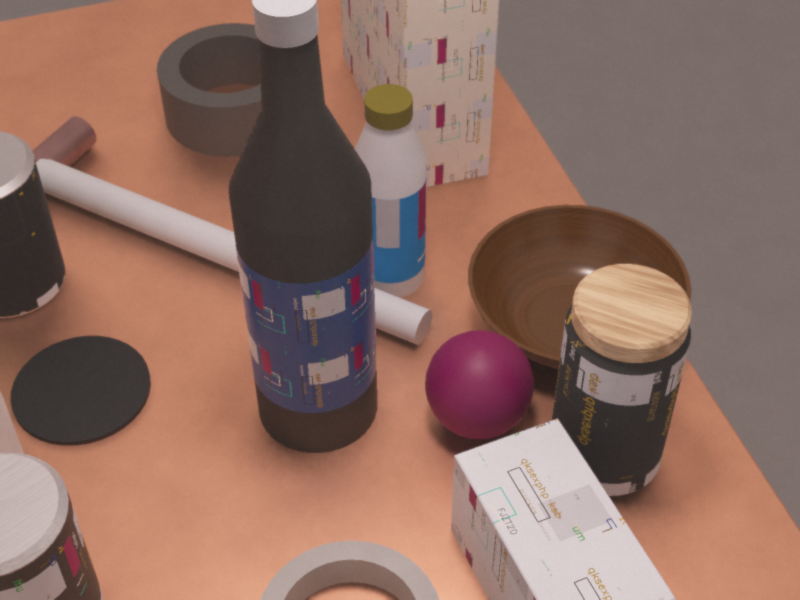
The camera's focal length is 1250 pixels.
Operator: Q: distance between the bottle at (304, 247) and the coaster at (80, 390)?
Robot: Approximately 23.8 centimeters
Operator: Quick one: depth of the ball at (479, 384)?
Robot: Approximately 73.3 centimeters
Operator: Range to the spot at pixel (365, 128)?
Robot: Approximately 78.2 centimeters
Operator: Which has the lower depth value, the coaster at (80, 390) or the jar at (622, 371)?
Robot: The jar
Operator: Find the depth of the bottle at (304, 247).
Robot: Approximately 64.4 centimeters
